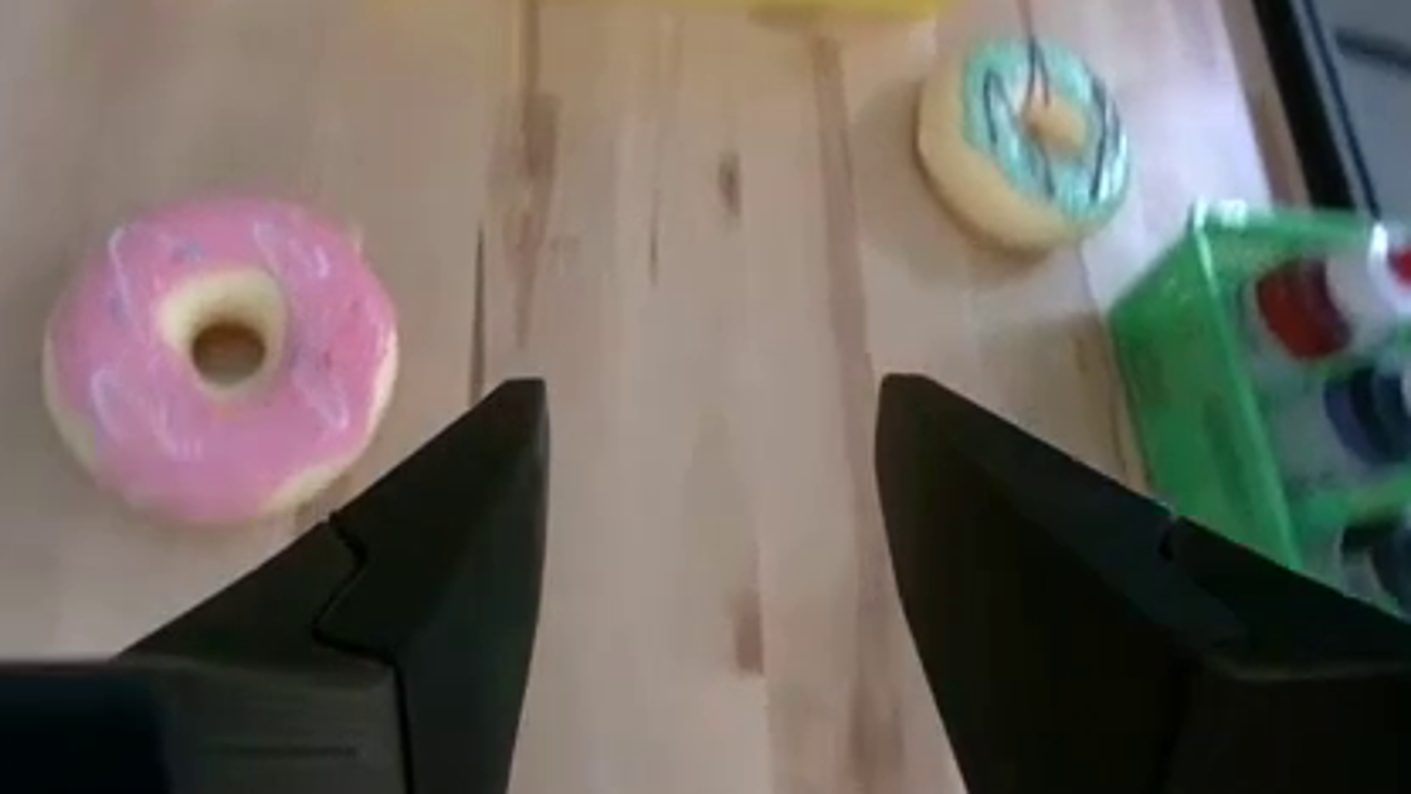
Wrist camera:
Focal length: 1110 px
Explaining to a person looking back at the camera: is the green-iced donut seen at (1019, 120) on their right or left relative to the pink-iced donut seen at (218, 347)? Left.
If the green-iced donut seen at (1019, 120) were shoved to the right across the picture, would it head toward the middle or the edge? The edge.
